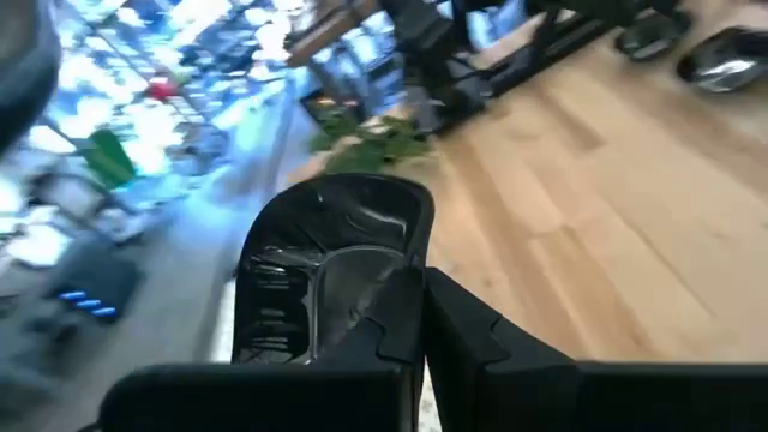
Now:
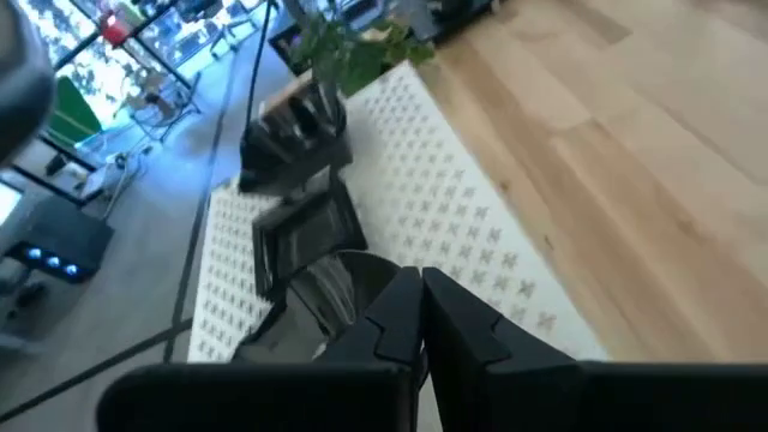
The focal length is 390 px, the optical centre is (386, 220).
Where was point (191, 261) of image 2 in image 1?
[215, 307]
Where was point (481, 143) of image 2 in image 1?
[470, 238]
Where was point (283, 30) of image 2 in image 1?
[311, 92]
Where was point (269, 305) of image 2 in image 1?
hidden
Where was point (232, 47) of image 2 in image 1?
[266, 101]
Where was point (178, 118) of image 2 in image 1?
[213, 167]
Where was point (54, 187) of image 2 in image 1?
[96, 229]
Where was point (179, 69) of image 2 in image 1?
[218, 119]
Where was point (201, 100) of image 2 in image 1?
[236, 150]
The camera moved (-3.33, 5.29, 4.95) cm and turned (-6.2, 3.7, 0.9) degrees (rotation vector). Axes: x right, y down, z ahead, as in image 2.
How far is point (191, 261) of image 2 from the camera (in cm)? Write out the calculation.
In image 1: (215, 307)
Lens distortion: small
Without the rotation = (215, 307) rotated by (6.2, -3.7, -0.9) degrees = (189, 268)
Shift in y = 268 − 261 = 7 px, too small to triangulate
Estimated depth ≈ 225.3 cm
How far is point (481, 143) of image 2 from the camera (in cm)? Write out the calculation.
In image 1: (470, 238)
Lens distortion: small
Without the rotation = (470, 238) rotated by (6.2, -3.7, -0.9) degrees = (444, 195)
Shift in y = 195 − 143 = 52 px
Pixels from centre = 195 − 220 = -25 px
Depth = (focal length × move down − pixels from centre × move ahead) ÷ shift = (390 × 5.29 − (-25) × 4.95) ÷ 52 = (2063.1 − (-123.75)) ÷ 52 = 2186.85 ÷ 52 = 42.1 cm
